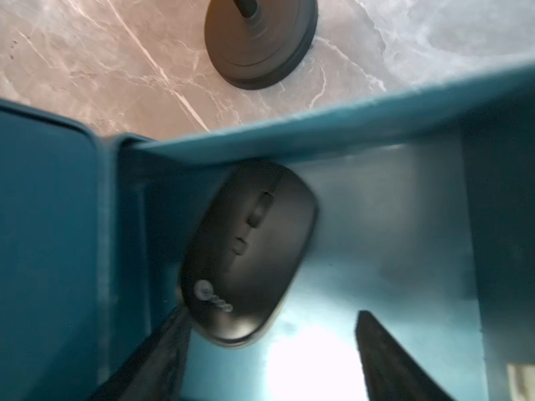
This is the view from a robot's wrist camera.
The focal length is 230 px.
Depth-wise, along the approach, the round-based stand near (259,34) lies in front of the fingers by 18.3 centimeters.
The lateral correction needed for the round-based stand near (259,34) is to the left.
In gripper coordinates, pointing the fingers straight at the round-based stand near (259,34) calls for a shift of 1.7 centimeters left and 11.9 centimeters up.
